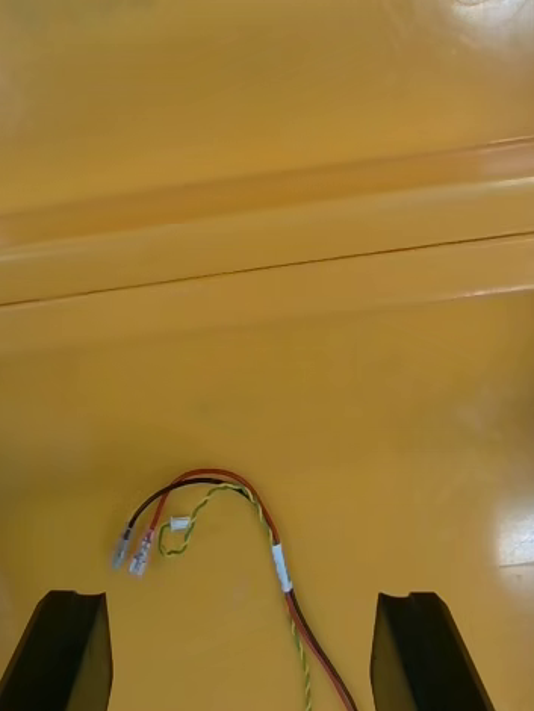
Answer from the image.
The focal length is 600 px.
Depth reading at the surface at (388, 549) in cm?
roughly 26.3 centimetres

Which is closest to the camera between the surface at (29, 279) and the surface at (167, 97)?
the surface at (29, 279)

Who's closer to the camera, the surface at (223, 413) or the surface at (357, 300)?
the surface at (357, 300)

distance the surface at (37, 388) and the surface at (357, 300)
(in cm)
roughly 14.1 centimetres

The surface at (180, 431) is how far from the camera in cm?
roughly 24.3 centimetres

